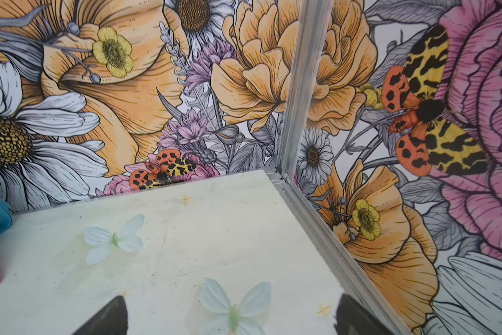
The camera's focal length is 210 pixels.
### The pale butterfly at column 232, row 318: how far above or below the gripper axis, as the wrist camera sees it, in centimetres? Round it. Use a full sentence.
Measured in the wrist cam image, the pale butterfly at column 232, row 318's vertical distance from the end effector's aim line is 19 cm down.

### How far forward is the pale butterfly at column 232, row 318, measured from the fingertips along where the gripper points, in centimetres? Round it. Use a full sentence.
Projected onto the approach axis, the distance from the fingertips to the pale butterfly at column 232, row 318 comes to 12 cm.

